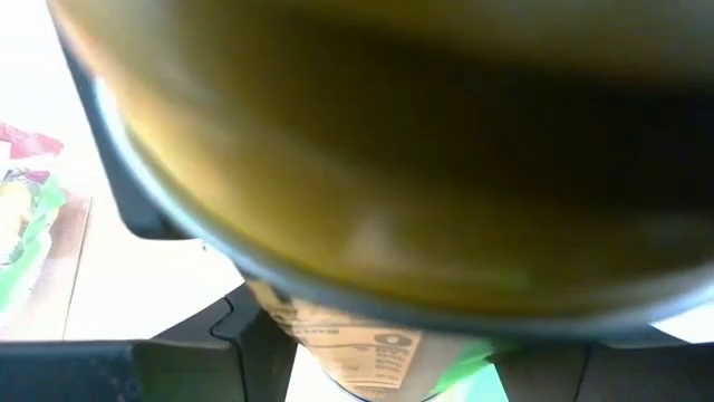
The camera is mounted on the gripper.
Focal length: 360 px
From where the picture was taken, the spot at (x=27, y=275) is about 187 mm away.
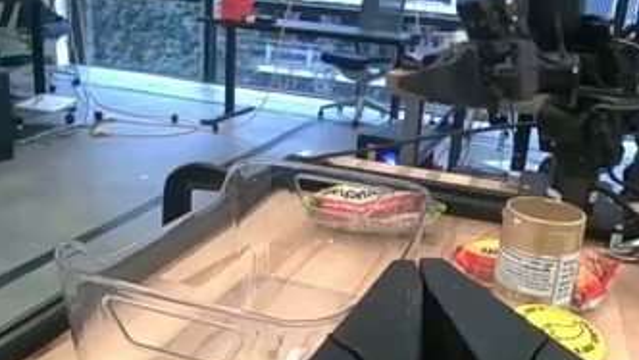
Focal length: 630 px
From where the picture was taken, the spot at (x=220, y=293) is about 540 mm away.
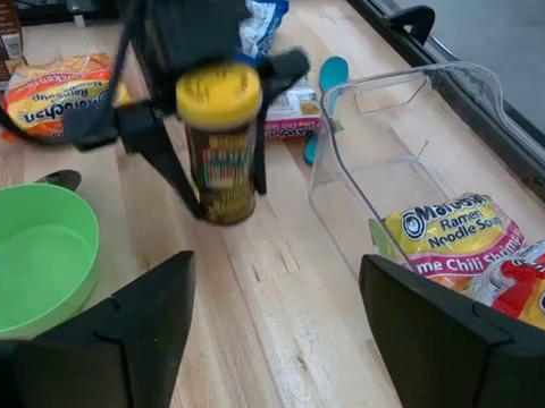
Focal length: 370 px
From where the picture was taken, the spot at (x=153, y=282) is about 80 mm away.
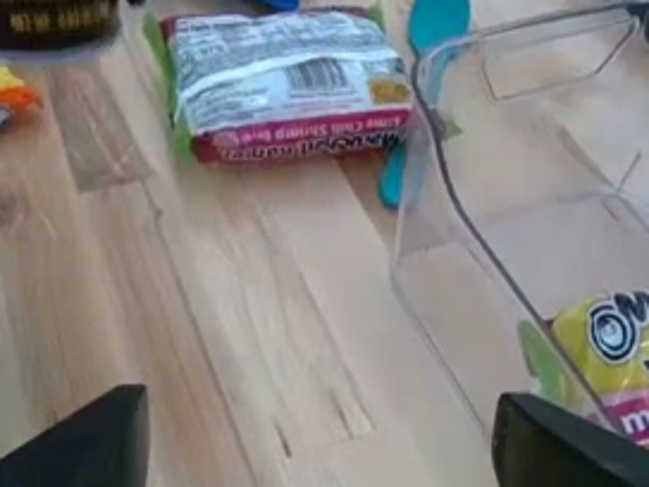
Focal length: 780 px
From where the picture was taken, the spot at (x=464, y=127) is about 440 mm away.
